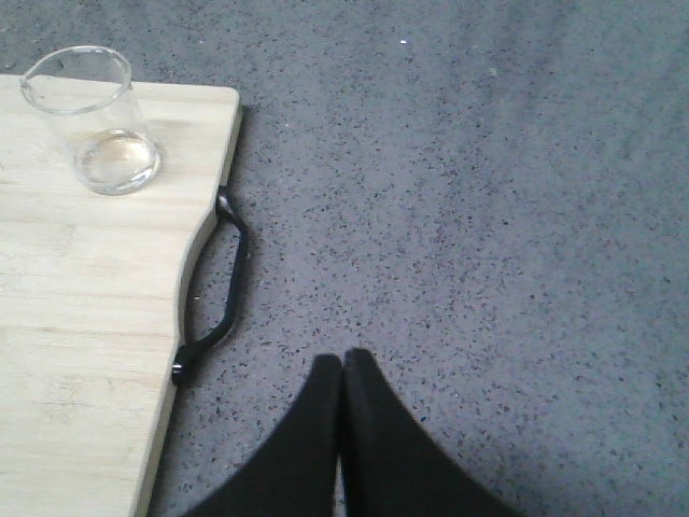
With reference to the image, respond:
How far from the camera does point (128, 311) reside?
0.798ft

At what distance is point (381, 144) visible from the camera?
33.8cm

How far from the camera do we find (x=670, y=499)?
8.80 inches

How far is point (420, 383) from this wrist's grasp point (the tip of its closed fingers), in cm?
13.8

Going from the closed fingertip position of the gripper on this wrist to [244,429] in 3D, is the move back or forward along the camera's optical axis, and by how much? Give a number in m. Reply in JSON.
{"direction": "forward", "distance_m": 0.114}

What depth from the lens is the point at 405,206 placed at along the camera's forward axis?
310 mm

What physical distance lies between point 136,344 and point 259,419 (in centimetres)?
6.4

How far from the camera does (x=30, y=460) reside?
20.8 centimetres

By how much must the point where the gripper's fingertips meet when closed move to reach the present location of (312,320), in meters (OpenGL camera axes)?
(-0.019, -0.005, -0.147)

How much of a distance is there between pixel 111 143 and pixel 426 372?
193 mm

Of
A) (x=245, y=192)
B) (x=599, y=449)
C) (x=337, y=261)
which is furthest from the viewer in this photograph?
(x=245, y=192)

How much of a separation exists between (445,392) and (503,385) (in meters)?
0.028

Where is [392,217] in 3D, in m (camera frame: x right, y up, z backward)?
(0.025, 0.017, -0.304)

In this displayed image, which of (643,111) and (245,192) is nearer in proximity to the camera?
(245,192)

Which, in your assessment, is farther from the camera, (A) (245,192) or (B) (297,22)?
(B) (297,22)

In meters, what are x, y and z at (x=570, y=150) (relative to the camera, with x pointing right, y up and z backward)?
(0.143, 0.063, -0.343)

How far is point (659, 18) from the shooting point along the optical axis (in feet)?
1.433

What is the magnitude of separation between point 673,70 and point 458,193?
0.715 ft

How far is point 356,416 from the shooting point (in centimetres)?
8.7

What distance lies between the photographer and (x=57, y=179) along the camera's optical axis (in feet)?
0.946

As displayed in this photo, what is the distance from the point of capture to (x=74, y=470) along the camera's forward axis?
0.207 meters

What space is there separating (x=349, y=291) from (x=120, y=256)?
0.115 m

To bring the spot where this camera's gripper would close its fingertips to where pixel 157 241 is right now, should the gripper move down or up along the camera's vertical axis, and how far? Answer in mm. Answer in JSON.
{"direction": "up", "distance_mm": 35}

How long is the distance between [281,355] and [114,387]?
2.86 inches

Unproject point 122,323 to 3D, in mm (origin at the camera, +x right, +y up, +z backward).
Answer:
(-103, -35, -240)

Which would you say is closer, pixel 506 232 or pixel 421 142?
pixel 506 232

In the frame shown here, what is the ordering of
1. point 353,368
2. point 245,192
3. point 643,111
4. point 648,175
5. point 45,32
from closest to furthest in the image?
point 353,368, point 245,192, point 648,175, point 643,111, point 45,32
